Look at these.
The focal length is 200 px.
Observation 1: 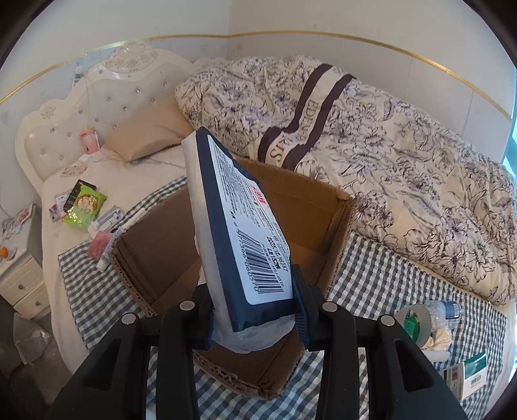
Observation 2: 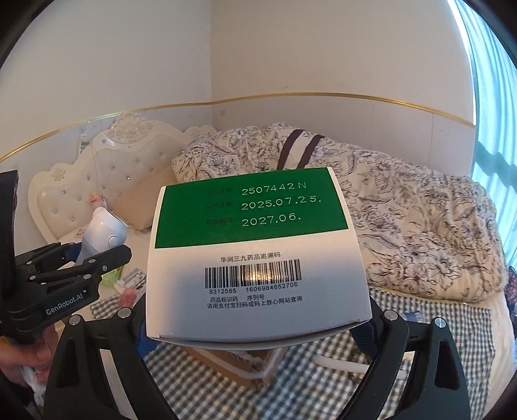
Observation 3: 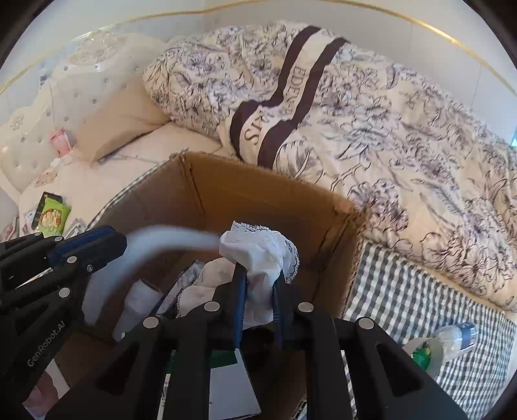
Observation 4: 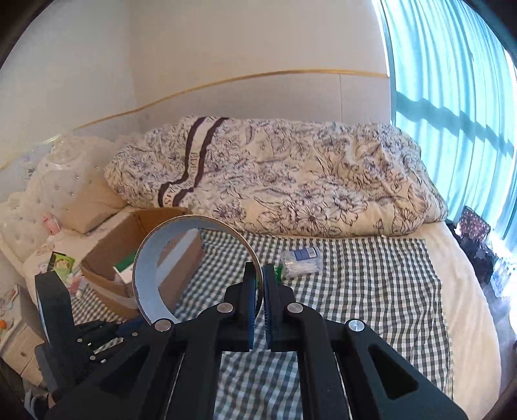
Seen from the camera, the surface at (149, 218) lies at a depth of 53.3 centimeters.
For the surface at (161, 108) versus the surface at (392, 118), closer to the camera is the surface at (392, 118).
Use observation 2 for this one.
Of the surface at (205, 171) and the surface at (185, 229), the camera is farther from the surface at (205, 171).
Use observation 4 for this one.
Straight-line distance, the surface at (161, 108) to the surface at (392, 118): 178.2 centimeters.
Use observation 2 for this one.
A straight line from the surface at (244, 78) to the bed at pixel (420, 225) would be 155.1 centimeters long.
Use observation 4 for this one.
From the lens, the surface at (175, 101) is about 131.9 centimeters away.
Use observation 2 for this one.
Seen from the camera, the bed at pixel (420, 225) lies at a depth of 50.7 centimeters.
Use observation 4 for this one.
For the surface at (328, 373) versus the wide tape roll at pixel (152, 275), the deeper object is the wide tape roll at pixel (152, 275).
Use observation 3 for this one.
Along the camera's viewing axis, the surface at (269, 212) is 22.5 centimeters out.
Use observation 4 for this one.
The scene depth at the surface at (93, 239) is 67.6 centimeters.
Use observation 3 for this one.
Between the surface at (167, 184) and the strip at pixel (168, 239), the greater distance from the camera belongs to the strip at pixel (168, 239).
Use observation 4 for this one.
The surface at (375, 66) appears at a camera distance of 79.2 centimeters.
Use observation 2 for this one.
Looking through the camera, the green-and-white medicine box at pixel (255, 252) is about 7.7 centimeters away.
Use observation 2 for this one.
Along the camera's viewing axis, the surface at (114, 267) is 14.3 centimeters out.
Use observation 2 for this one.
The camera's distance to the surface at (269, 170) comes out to 88.4 centimeters.
